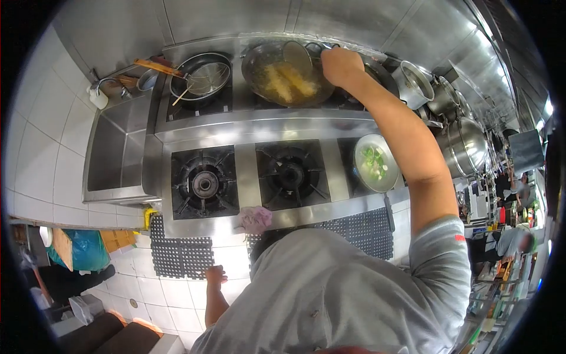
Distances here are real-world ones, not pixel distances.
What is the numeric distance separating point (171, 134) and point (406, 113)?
0.907 meters

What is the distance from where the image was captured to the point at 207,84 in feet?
2.259

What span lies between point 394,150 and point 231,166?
0.631 meters

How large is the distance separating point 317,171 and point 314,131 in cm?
27.0

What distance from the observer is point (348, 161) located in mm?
850

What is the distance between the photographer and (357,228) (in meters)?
1.648

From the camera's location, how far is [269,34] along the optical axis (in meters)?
0.692

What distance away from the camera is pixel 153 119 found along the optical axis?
60.1cm

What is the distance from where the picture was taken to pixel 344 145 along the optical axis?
33.96 inches

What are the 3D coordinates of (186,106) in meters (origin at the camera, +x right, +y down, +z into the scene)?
(-0.424, -0.295, 0.669)

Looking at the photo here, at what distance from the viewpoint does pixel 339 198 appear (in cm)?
80.4

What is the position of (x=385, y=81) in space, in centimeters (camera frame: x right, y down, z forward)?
(59.4, -53.6, 82.5)

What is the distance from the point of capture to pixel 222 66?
2.306 feet

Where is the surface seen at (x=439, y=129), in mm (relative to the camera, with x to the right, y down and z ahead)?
(1310, -377, 1068)

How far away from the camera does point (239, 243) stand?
1426 millimetres

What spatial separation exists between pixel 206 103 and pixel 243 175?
13.82 inches

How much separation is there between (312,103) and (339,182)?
0.382m

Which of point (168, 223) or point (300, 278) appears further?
point (168, 223)

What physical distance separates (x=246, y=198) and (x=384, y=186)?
66.7cm
